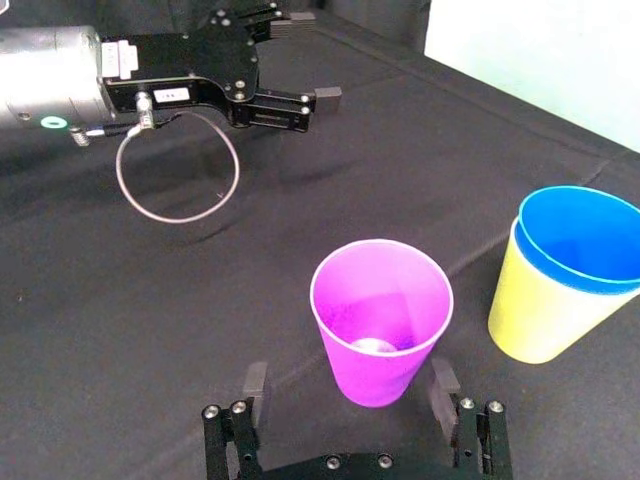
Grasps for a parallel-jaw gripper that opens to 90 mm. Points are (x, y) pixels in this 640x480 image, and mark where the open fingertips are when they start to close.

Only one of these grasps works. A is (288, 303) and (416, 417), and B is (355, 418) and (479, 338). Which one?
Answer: A

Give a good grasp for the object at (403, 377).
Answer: [[294, 311], [464, 338]]

